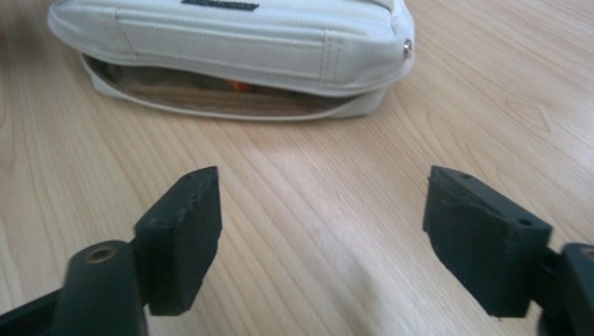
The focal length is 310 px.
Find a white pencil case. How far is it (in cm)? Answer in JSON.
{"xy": [315, 53], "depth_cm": 16.5}
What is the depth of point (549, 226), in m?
0.066
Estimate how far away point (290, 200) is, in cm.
17.1
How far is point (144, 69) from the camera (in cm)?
21.3
